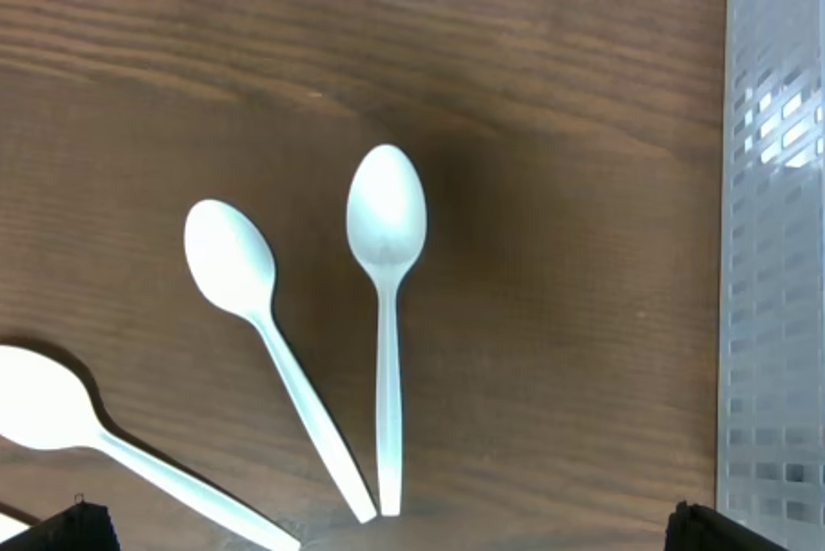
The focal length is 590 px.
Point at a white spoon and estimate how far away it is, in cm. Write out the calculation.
Pixel: (386, 199)
Edges: (387, 146), (387, 515)
Span in the image = 515 - 146 = 369 px
Real span ~ 17.0 cm
Distance = focal length * real span / span in the image = 590 * 17.0 / 369 = 27.2 cm
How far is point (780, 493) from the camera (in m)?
0.215
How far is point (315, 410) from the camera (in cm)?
26.6
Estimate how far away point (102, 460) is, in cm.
26.1
